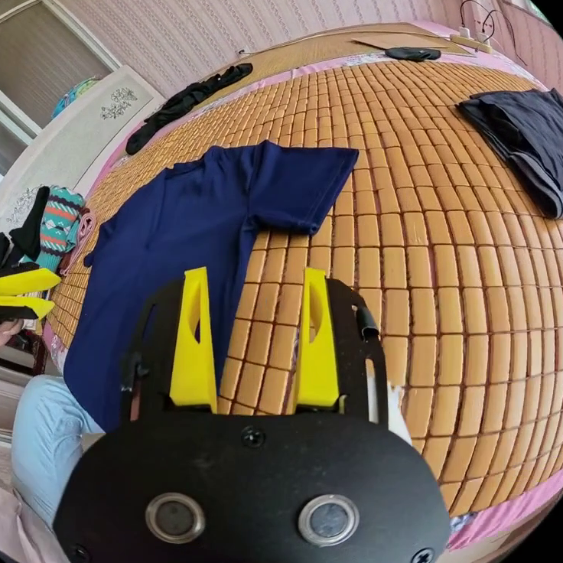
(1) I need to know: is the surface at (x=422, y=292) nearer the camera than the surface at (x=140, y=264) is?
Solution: yes
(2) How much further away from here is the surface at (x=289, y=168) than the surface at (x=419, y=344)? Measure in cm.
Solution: 11.8 cm
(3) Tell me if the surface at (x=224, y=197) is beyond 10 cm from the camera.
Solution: yes
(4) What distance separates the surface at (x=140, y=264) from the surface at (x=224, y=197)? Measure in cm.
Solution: 18.0 cm
